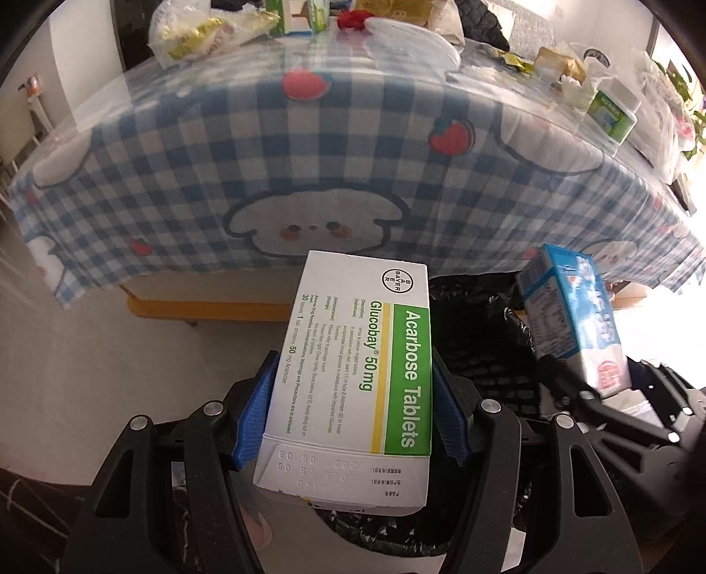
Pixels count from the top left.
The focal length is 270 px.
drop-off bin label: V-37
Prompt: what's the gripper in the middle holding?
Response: a box of acarbose tablets

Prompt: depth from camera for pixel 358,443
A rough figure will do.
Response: 8 cm

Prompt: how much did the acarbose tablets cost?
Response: can't tell from the photo

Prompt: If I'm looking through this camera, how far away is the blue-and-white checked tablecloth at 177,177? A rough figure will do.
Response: 13 cm

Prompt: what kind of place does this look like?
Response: a room in a home

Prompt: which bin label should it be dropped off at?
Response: V-37

